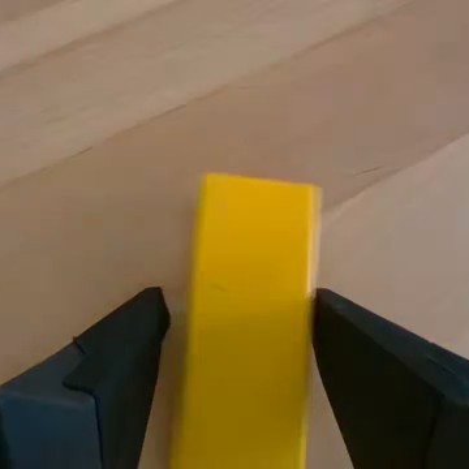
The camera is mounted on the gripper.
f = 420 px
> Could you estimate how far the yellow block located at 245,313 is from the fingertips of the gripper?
1.5 centimeters
